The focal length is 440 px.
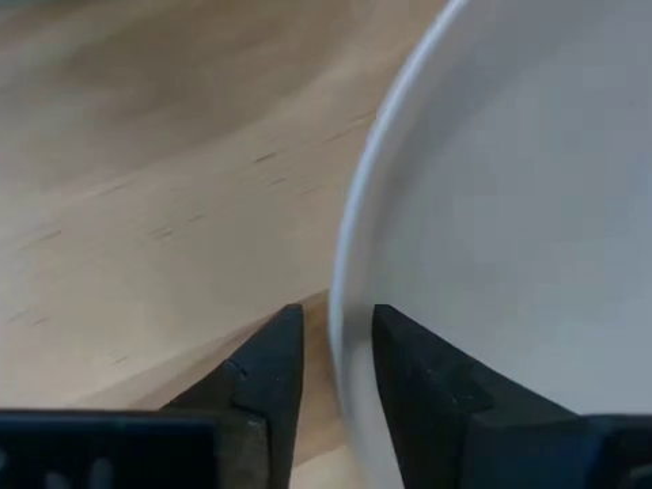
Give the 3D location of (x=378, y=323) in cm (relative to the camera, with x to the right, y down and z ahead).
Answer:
(1.1, 1.8, 9.8)

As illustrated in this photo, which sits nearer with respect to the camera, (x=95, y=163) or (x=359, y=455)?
(x=95, y=163)

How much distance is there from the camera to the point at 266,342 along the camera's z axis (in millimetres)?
81

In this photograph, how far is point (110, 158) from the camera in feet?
0.297

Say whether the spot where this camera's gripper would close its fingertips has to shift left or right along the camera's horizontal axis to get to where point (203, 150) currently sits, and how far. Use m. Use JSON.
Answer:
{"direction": "left", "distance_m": 0.031}

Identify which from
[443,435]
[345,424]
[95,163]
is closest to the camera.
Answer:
[443,435]

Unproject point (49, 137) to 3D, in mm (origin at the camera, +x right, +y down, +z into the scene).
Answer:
(-57, -22, 87)

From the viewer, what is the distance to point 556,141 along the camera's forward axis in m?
0.103

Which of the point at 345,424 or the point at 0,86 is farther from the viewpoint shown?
the point at 345,424

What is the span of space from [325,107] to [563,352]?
0.287 ft

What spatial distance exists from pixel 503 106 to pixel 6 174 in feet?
0.350

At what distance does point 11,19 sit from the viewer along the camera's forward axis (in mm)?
81

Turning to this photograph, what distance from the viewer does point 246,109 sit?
0.094 meters

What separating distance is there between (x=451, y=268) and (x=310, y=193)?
1.48 inches

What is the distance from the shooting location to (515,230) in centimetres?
10.6

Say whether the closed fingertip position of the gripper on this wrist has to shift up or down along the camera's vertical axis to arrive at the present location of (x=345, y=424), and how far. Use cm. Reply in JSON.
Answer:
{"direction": "down", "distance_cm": 2.7}

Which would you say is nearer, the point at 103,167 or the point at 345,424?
the point at 103,167

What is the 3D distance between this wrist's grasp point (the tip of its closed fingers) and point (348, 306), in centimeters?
0.9

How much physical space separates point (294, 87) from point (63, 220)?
5.7cm

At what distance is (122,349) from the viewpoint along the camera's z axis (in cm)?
10.1

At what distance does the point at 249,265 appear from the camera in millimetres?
102

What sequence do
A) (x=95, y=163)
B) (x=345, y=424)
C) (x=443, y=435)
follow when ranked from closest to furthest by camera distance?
(x=443, y=435) → (x=95, y=163) → (x=345, y=424)

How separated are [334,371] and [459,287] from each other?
0.036 m

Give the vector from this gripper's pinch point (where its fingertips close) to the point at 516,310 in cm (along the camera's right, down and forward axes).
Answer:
(4.3, -0.4, 0.2)

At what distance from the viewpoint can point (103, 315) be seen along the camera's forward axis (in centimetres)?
9.8

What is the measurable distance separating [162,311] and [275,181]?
0.132 feet

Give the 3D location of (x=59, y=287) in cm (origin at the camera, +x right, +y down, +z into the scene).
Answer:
(-6.0, 1.0, 9.5)
